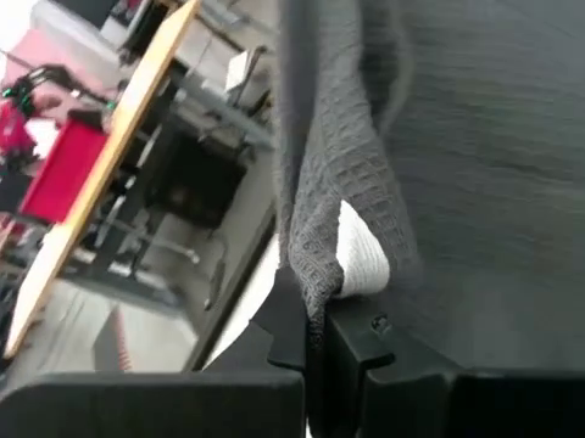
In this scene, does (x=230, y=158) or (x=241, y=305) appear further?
(x=230, y=158)

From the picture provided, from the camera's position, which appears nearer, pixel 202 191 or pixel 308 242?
pixel 308 242

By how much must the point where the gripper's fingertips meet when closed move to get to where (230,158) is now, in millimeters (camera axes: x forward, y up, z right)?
(2424, 409, -404)

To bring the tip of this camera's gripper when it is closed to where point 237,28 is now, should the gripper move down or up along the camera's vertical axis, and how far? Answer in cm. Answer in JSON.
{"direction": "up", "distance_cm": 151.5}

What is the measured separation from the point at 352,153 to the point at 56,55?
3.249m

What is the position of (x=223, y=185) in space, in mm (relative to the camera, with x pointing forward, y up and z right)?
(2523, 215, -447)

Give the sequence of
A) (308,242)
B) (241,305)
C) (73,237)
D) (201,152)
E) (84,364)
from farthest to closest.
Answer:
(84,364)
(201,152)
(73,237)
(241,305)
(308,242)

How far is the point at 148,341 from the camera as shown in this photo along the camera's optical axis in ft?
8.655

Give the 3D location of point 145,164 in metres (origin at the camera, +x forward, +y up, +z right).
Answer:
(2.326, 0.328, -0.889)

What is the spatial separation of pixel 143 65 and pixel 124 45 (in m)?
0.657

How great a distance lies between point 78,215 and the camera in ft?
5.556

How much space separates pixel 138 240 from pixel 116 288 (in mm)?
491

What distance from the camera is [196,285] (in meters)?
2.436

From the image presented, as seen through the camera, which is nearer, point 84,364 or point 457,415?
point 457,415

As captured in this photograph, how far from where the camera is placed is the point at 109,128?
189.5 cm

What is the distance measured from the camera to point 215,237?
2.516 m

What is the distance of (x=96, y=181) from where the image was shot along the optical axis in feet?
5.500

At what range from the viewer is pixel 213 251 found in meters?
2.451

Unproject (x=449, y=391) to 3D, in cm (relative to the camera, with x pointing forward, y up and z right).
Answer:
(3.7, -1.6, 1.4)

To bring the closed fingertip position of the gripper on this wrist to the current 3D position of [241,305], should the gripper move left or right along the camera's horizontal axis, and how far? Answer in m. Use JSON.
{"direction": "left", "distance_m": 0.067}

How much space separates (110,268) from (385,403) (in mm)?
2903

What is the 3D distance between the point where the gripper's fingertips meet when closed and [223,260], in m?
2.256

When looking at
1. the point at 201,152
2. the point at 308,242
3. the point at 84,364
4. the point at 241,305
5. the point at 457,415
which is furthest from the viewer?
the point at 84,364

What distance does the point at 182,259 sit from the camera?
2737 mm

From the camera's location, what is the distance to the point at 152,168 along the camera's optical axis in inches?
91.76

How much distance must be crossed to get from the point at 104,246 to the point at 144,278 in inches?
18.08

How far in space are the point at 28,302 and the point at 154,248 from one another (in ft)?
3.480
